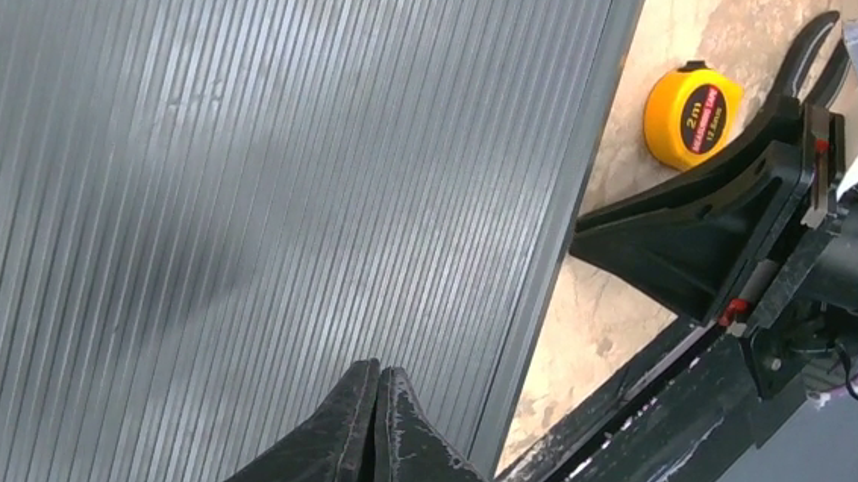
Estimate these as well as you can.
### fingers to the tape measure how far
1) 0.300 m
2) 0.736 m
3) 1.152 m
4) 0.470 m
1) 0.300 m

